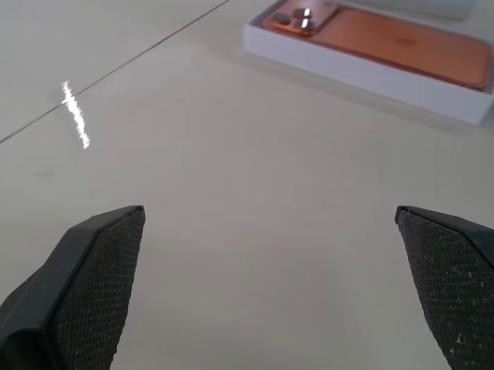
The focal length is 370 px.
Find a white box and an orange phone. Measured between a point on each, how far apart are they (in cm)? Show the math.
White box: pixel (377, 78), depth ≈ 25.3 cm
Orange phone: pixel (389, 42), depth ≈ 26.9 cm
Gap in the image plane ≈ 3.5 cm
Depth gap = 26.9 - 25.3 = 1.6 cm
Distance = √(gap in the image plane² + depth gap²) = √(3.5² + 1.6²) = 3.8 cm
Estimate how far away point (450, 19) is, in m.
0.345
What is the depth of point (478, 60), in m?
0.253
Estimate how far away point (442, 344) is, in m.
0.082
